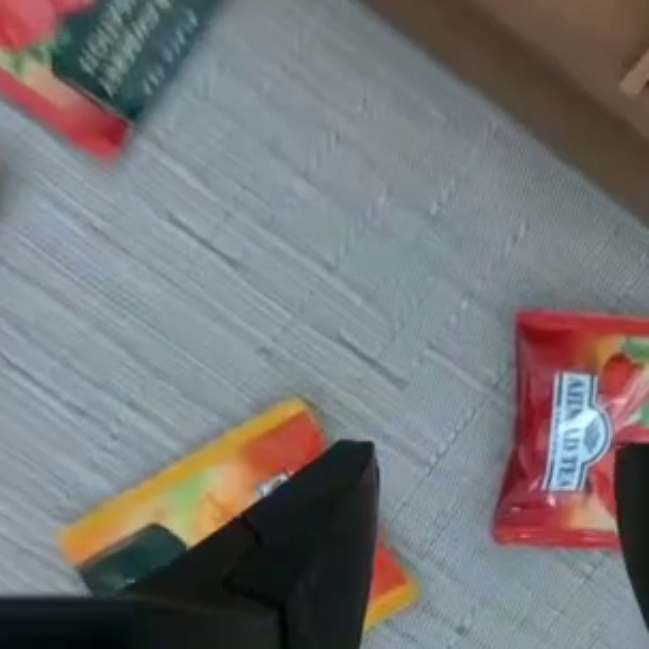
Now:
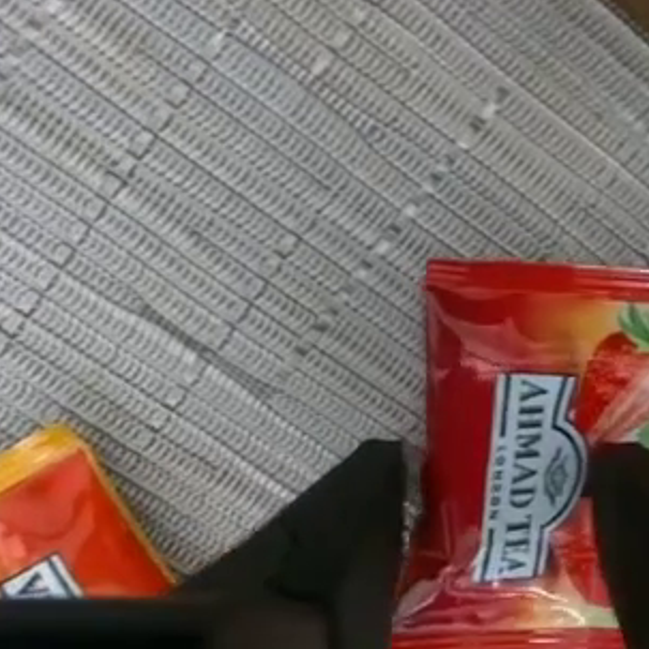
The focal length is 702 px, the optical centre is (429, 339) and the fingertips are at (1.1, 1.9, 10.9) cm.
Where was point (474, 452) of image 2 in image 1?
[543, 415]
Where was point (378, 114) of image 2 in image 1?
[462, 235]
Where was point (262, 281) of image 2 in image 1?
[401, 322]
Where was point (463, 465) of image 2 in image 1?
[537, 423]
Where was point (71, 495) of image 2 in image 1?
[298, 436]
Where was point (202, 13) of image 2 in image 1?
[373, 187]
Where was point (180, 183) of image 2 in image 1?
[360, 271]
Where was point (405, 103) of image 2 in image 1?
[477, 229]
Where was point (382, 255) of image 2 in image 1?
[465, 308]
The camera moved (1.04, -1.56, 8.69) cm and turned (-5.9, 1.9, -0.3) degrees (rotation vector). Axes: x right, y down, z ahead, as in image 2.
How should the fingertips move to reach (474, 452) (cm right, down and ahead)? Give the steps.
Match in image 1: (543, 415)
Lens distortion: small
Without the rotation = (543, 415) rotated by (5.9, -1.9, 0.3) degrees = (518, 343)
Disparity in y = 343 − 452 = -109 px
Pixels from centre = 343 − 339 = 4 px
Depth = (focal length × move down − pixels from centre × move ahead) ÷ disparity = (702 × (-1.56) − 4 × 8.69) ÷ (-109) = (-1095.12 − 34.76) ÷ (-109) = -1129.88 ÷ (-109) = 10.4 cm
Right of the camera = (x − centre x) × depth ÷ focal length = (474 − 429) × 10.4 ÷ 702 = 0.7 cm
Down from the camera = (y − centre y) × depth ÷ focal length = (452 − 339) × 10.4 ÷ 702 = 1.7 cm
Offset = (right, down, depth) − fingertips = (0.7, 1.7, 10.4) − (1.1, 1.9, 10.9) = (-0.4, -0.2, -0.5) cm
Between the fingers? yes
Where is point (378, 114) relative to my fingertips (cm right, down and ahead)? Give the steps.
Match in image 1: (462, 235)
Lens distortion: small
Without the rotation = (462, 235) rotated by (5.9, -1.9, 0.3) degrees = (440, 160)
Disparity in x = 440 − 378 = 62 px
Pixels from centre = 440 − 429 = 11 px
Depth = (focal length × move right − pixels from centre × move ahead) ÷ disparity = (702 × 1.04 − 11 × 8.69) ÷ 62 = (730.08 − 95.59) ÷ 62 = 634.49 ÷ 62 = 10.2 cm
Right of the camera = (x − centre x) × depth ÷ focal length = (378 − 429) × 10.2 ÷ 702 = -0.7 cm
Down from the camera = (y − centre y) × depth ÷ focal length = (114 − 339) × 10.2 ÷ 702 = -3.3 cm
Offset = (right, down, depth) − fingertips = (-0.7, -3.3, 10.2) − (1.1, 1.9, 10.9) = (-1.8, -5.2, -0.7) cm
Between the fingers? no
